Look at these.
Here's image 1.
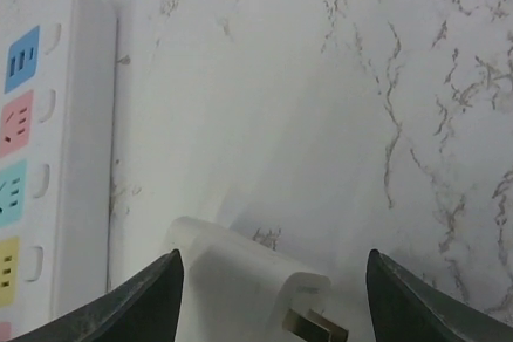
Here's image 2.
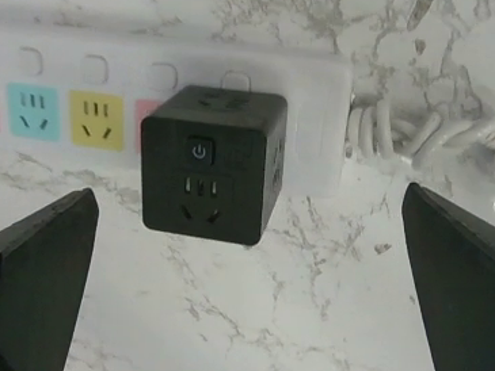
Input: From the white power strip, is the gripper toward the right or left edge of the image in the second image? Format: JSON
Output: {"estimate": "right"}
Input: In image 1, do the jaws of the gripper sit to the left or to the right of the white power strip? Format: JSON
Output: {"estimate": "right"}
